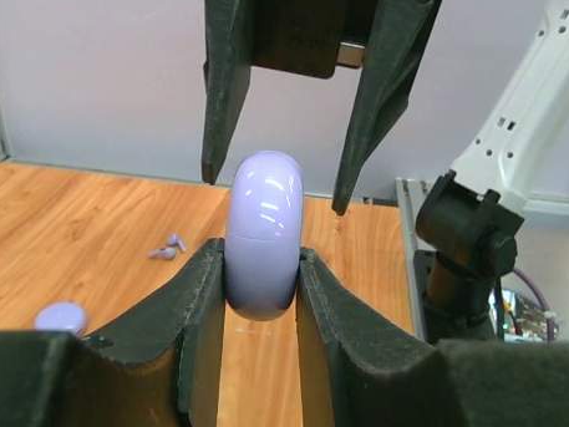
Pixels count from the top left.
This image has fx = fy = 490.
Q: Which one is more distant from the lens: the point at column 227, row 420 or the point at column 478, row 300?
A: the point at column 478, row 300
Q: Which one is more distant from the lens: the point at column 102, row 51 or the point at column 557, row 57?
A: the point at column 102, row 51
Q: Which one is more distant from the lens: the point at column 36, row 71 or the point at column 107, row 270?
A: the point at column 36, row 71
Q: Determine the distance from the point at column 36, row 71 to the point at column 107, row 270. No need to be exact.
A: roughly 45 centimetres
Q: What's the distance to the point at column 155, row 66 from the camera position? No need to be exact.
A: roughly 77 centimetres
Q: What's the straight distance from the point at column 557, row 57 over to the point at column 155, row 66? No need to be exact.
A: roughly 58 centimetres
